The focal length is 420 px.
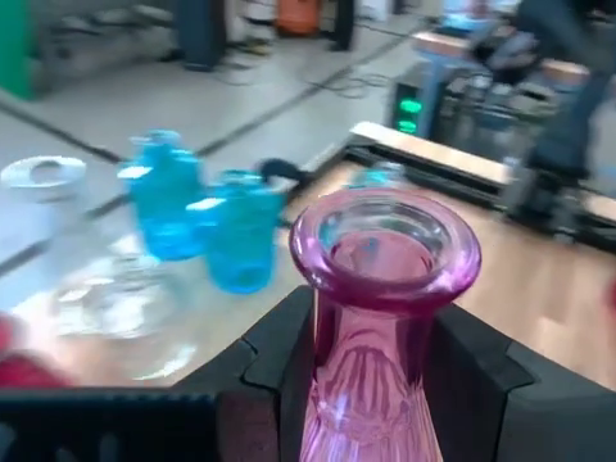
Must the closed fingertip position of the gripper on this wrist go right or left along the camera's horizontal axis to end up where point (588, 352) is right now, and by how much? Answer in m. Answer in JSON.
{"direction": "right", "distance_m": 0.335}

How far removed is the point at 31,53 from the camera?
2.915 m

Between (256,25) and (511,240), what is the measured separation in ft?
14.955

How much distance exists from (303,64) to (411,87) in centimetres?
187.4

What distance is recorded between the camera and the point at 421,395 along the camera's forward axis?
94 millimetres

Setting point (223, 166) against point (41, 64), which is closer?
point (223, 166)

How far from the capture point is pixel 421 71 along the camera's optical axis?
2.330 meters

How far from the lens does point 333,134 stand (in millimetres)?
2794

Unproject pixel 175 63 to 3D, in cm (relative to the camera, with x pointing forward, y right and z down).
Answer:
(363.1, -113.3, -143.7)

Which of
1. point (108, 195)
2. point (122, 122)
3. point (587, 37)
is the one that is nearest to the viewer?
point (587, 37)

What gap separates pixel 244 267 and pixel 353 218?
0.818ft

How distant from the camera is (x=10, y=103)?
288.7cm

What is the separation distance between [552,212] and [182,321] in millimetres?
623

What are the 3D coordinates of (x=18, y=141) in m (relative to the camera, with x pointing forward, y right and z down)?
(2.504, -1.683, -0.520)

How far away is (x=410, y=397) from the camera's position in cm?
9.1

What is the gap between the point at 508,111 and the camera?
8.247 ft

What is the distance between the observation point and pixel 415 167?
2.650 feet

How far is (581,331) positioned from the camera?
0.521 m

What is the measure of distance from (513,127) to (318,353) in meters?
2.870

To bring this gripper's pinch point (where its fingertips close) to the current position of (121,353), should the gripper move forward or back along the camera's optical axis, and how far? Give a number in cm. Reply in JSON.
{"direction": "forward", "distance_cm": 16.5}

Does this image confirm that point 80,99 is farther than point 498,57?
Yes

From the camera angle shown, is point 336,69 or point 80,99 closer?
point 80,99

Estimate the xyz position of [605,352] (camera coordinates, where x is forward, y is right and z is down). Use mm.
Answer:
(497, 374, 153)

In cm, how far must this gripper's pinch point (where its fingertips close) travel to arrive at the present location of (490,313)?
49.6

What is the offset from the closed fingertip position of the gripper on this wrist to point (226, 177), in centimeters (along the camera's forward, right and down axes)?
(21.5, -7.8, -6.1)

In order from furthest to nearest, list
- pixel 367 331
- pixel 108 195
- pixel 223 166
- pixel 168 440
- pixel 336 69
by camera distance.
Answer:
pixel 336 69
pixel 223 166
pixel 108 195
pixel 367 331
pixel 168 440

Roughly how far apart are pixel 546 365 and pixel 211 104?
10.570 ft
